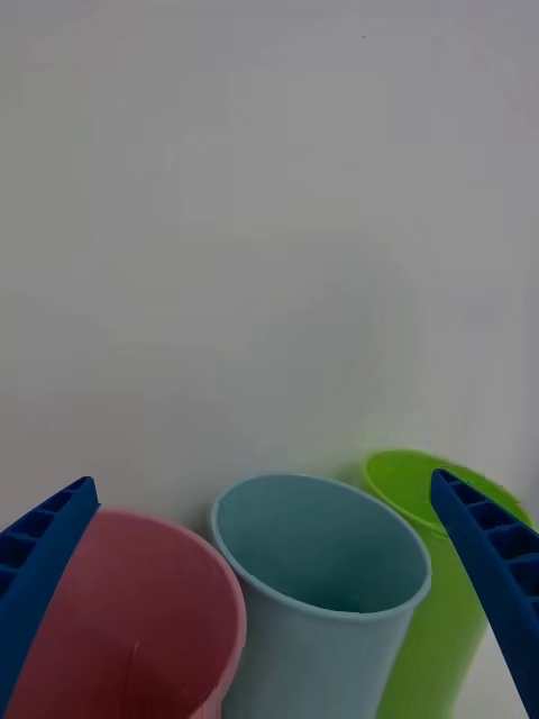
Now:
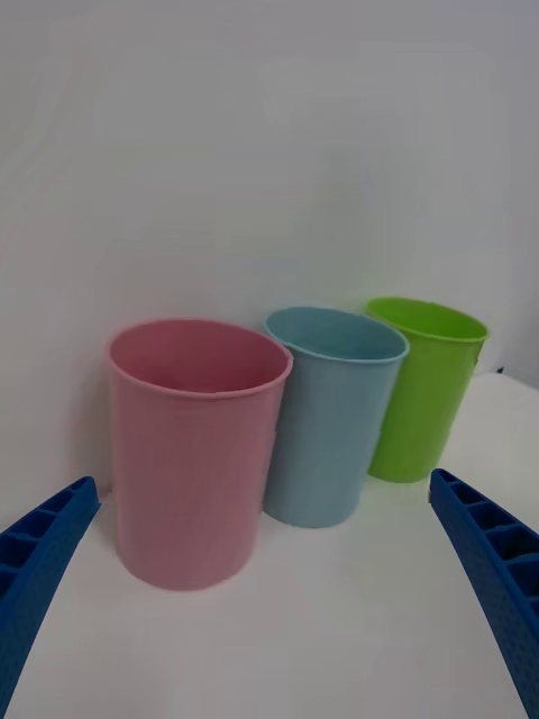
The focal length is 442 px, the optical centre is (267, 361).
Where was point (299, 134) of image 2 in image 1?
[279, 250]
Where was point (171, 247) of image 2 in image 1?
[72, 405]
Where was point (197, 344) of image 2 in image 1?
[102, 553]
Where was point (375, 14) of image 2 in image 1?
[384, 111]
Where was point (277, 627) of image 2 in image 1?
out of view
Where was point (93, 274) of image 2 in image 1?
out of view
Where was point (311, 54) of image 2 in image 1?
[300, 150]
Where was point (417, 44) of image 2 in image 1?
[433, 151]
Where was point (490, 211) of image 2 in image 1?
[508, 341]
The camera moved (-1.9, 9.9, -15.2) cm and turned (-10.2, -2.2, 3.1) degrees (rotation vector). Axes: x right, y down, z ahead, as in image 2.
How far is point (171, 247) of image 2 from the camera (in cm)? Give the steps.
Same point in image 1: (72, 405)
Lens distortion: small
Corrected for the turn = (72, 405) rotated by (10.2, 2.2, -3.1) degrees = (93, 336)
Shift in y = 336 - 247 = 89 px
Pixels from centre = 336 - 361 = -25 px
Depth = (focal length * move down - pixels from centre * move ahead) / shift = (442 * 9.9 - (-25) * (-15.2)) / 89 = (4375.8 - 380) / 89 = 3995.8 / 89 = 44.9 cm
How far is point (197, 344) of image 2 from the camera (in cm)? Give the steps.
Same point in image 1: (102, 553)
Lens distortion: small
Corrected for the turn = (102, 553) rotated by (10.2, 2.2, -3.1) degrees = (138, 471)
Shift in y = 471 - 344 = 127 px
Pixels from centre = 471 - 361 = 110 px
Depth = (focal length * move down - pixels from centre * move ahead) / shift = (442 * 9.9 - 110 * (-15.2)) / 127 = (4375.8 - (-1672)) / 127 = 6047.8 / 127 = 47.6 cm
